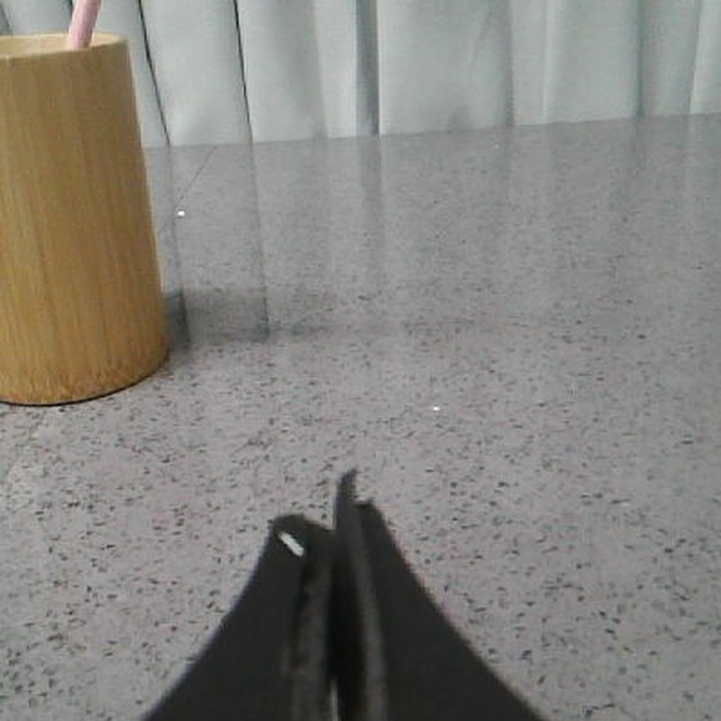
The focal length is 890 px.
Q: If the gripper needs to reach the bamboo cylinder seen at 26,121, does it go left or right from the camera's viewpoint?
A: left
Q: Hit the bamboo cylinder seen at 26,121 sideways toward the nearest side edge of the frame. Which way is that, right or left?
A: left
